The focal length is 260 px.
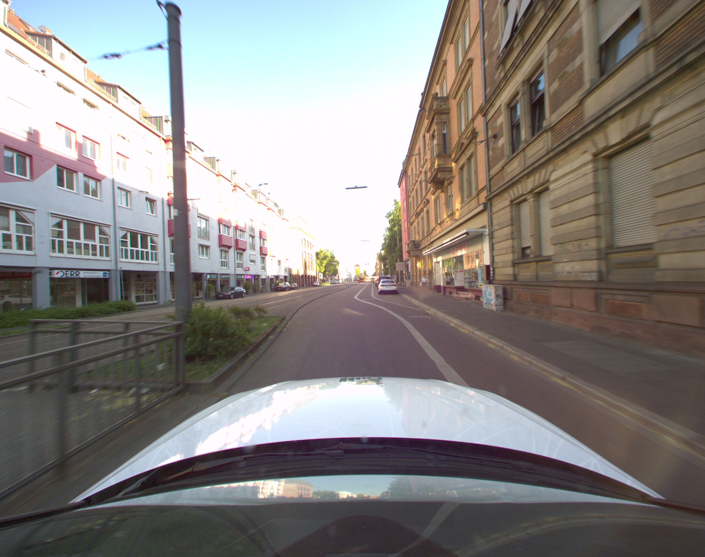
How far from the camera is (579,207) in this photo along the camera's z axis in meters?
6.66

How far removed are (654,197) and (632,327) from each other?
247 centimetres

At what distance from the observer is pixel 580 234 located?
661 centimetres

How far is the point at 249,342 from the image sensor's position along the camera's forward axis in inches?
226

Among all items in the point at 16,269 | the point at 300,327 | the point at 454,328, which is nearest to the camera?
the point at 454,328

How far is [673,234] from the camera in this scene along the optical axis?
15.1 feet

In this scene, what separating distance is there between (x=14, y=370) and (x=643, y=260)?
39.5 ft

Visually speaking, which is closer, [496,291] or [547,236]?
[547,236]

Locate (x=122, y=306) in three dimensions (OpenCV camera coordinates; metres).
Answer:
(-16.15, 2.00, 18.13)

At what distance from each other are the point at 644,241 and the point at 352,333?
270 inches

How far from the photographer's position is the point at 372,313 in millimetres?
12131

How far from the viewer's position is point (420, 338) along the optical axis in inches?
270

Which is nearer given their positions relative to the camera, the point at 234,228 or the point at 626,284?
the point at 626,284

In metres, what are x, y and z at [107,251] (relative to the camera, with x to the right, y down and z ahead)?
(-18.78, -1.85, 19.80)

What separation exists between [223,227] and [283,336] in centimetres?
3247

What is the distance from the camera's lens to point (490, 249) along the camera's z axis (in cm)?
1148

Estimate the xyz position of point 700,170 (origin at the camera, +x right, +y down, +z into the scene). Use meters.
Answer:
(5.43, -1.66, 4.17)

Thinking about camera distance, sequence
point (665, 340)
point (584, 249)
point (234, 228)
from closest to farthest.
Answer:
point (665, 340), point (584, 249), point (234, 228)

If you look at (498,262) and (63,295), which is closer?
(498,262)

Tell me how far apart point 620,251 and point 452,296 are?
38.3 feet

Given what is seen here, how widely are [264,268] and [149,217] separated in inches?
1004

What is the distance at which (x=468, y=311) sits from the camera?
35.0 ft

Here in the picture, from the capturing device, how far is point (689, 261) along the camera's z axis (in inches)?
173
